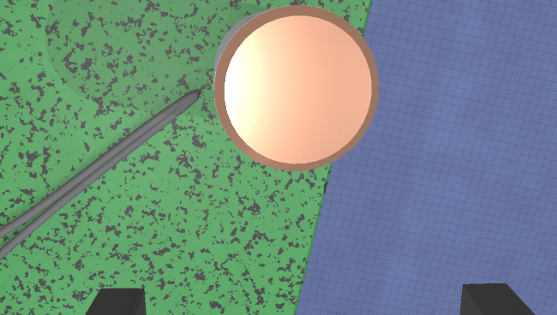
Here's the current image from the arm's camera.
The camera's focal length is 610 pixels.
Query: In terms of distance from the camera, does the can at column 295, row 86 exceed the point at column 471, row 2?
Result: no
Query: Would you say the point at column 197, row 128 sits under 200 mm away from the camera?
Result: no
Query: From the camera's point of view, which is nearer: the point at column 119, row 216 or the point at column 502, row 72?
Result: That's the point at column 119, row 216.
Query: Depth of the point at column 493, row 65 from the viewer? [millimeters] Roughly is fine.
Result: Somewhere near 1048 mm.
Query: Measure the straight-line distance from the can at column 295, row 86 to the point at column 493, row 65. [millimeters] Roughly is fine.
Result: Around 894 mm, point to point.
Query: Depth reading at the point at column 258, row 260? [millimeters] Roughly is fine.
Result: Roughly 383 mm.
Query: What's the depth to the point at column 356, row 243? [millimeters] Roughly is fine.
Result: I'd say 1093 mm.
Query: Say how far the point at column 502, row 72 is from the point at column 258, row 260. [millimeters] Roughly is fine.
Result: Estimated: 804 mm.
